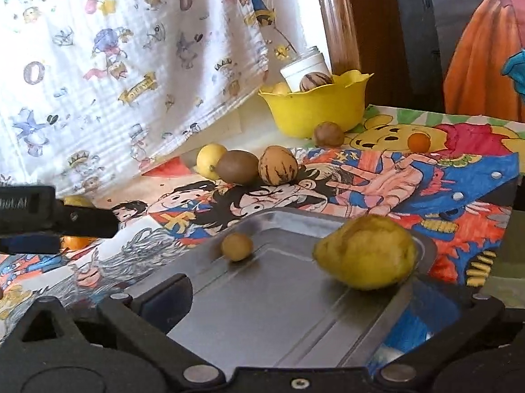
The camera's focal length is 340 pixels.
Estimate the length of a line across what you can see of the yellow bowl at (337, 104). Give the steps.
Physical span ~ 16.7 cm
Edge pixels: (273, 116), (364, 97)
Span in pixels = sqrt((364 - 273)**2 + (116 - 97)**2) = 93 px
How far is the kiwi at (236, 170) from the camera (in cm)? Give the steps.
Physical span ~ 4.7 cm
Edge pixels: (236, 183), (238, 150)
Span in pixels = sqrt((238 - 236)**2 + (183 - 150)**2) = 33 px
Depth = focal length * physical span / span in pixels = 340 * 4.7 / 33 = 48.4 cm
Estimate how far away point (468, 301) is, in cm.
8.6
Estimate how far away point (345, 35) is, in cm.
64.9
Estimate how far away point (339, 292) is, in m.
0.23
